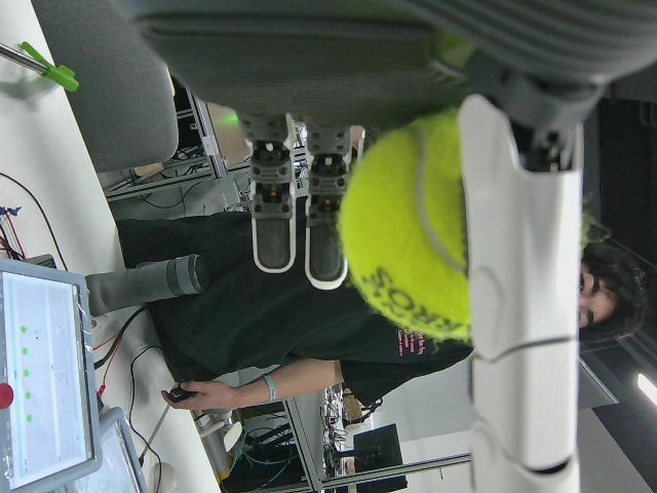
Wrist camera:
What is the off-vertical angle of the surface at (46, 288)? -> 89°
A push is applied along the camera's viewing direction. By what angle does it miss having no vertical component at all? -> 5°
